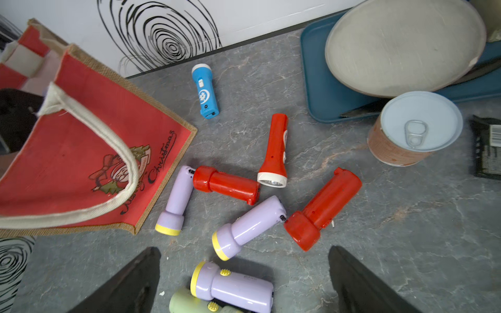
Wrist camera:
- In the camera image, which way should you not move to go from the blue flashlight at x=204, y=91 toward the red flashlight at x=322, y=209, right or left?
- Left
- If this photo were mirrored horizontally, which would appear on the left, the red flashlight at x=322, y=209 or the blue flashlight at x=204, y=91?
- The red flashlight
